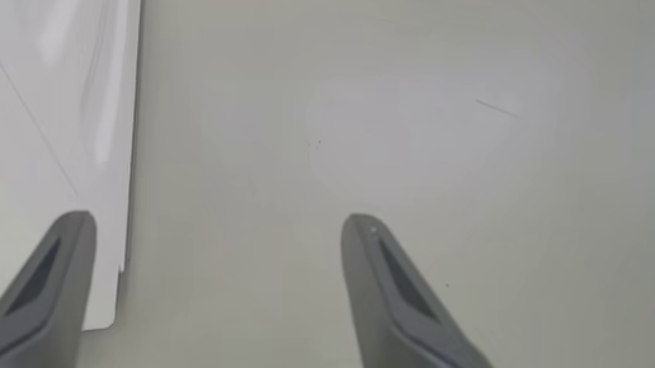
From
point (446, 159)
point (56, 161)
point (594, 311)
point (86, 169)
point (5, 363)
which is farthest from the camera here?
point (446, 159)

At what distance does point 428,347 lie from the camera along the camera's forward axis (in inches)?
3.20

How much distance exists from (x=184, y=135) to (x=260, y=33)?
0.433 feet

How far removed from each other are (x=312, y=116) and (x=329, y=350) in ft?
0.632

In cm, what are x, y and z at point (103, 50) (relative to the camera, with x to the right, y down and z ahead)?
(-14.7, -8.7, 38.6)

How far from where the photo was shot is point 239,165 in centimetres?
48.6

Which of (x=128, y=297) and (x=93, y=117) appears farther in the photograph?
(x=128, y=297)

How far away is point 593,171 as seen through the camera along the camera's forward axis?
476 mm

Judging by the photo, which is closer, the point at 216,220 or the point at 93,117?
the point at 93,117

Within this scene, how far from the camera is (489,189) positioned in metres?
0.470

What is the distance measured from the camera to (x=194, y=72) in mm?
539

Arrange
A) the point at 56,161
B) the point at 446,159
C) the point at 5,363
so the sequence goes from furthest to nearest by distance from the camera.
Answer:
the point at 446,159 > the point at 56,161 > the point at 5,363

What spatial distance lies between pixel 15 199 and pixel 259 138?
0.867 ft

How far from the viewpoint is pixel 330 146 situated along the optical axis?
49.5 cm

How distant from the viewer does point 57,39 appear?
0.298 meters

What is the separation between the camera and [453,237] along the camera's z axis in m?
0.449

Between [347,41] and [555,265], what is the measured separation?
0.247 meters

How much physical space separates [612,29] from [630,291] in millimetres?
232

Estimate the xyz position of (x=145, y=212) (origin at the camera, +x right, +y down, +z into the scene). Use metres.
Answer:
(-0.138, 0.024, 0.461)

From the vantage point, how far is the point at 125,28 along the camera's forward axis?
45.0 cm

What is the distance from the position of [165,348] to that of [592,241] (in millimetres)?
285

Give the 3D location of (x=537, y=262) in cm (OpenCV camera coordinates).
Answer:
(13.1, 5.0, 44.0)
